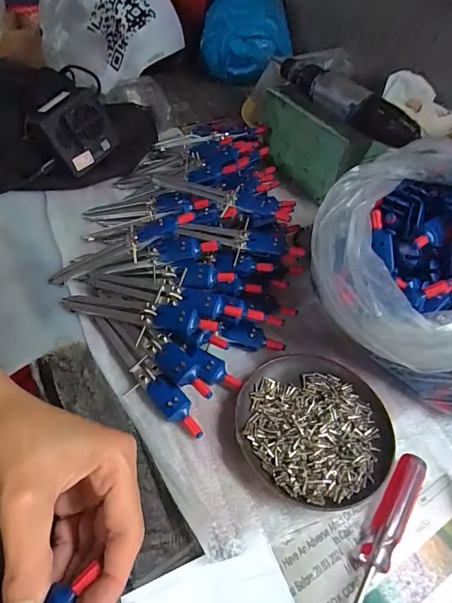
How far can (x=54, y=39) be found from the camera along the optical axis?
1.887 ft

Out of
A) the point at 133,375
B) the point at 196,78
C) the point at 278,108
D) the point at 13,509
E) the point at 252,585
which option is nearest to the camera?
the point at 13,509

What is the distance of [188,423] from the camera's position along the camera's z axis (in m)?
0.294

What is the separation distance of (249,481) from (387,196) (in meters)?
0.257

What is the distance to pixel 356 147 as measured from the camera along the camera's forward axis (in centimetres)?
43.5

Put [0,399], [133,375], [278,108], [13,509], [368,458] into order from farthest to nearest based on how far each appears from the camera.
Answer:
1. [278,108]
2. [133,375]
3. [368,458]
4. [0,399]
5. [13,509]

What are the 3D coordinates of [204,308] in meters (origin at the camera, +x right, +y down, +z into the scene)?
(-0.018, 0.006, 0.324)

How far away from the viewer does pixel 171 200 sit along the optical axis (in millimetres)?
411

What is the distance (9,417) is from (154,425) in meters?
0.115

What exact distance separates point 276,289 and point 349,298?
96 millimetres

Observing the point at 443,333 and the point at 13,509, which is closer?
the point at 13,509

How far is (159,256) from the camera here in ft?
1.192

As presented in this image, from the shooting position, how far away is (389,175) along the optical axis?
0.340 metres

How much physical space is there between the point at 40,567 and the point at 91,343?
184 millimetres

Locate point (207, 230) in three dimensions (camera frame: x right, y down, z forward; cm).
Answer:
(-1.8, -7.1, 38.8)

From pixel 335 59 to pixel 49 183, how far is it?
0.440 m

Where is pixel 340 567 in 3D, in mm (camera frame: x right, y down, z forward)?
(73, 171, 247)

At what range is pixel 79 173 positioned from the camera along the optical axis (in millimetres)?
482

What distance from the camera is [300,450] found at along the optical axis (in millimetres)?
279

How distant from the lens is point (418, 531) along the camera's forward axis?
26.5 cm

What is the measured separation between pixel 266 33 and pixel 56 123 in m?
0.460

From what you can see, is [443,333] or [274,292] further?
[274,292]

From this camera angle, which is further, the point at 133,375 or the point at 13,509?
the point at 133,375
